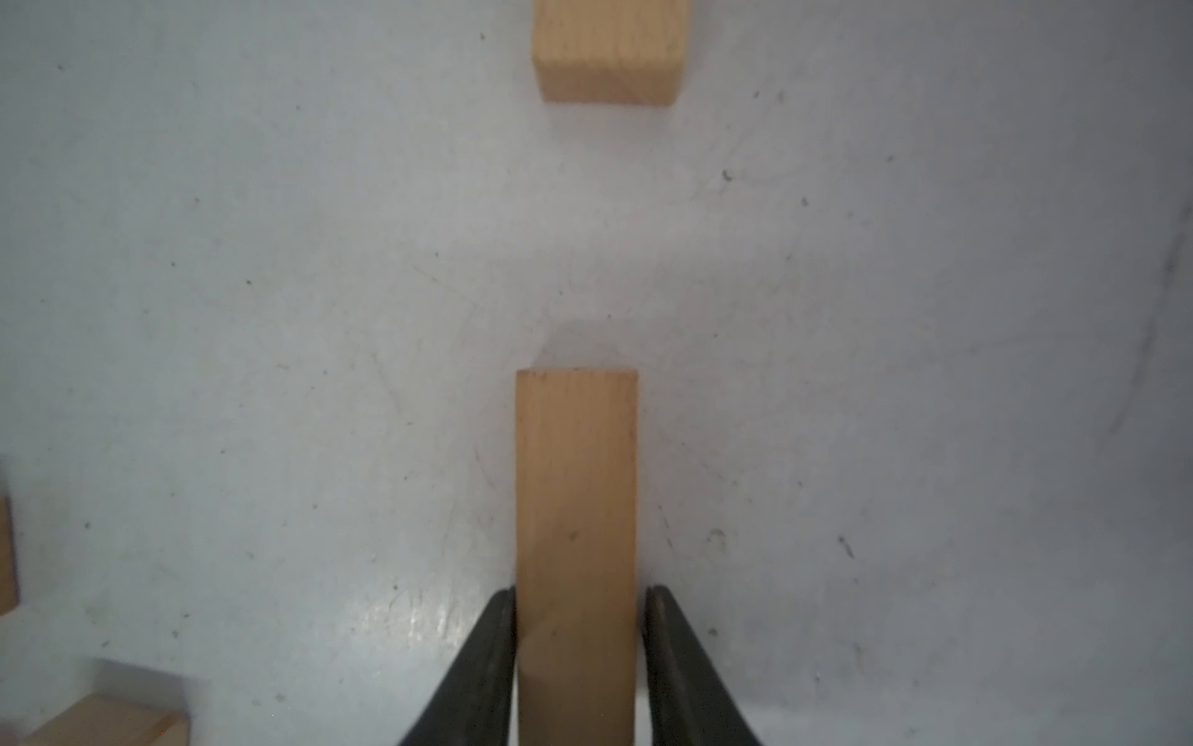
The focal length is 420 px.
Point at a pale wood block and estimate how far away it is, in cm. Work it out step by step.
Position in the image: (553, 630)
Edge pixels: (517, 557), (635, 557)
Size in the image = 635 - 517 = 118 px
Real size ≈ 2.3 cm
Depth = focal length · real size / size in the image = 420 · 2.3 / 118 = 8.2 cm
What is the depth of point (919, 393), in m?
0.089
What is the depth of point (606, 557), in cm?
8.1
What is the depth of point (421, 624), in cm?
10.0
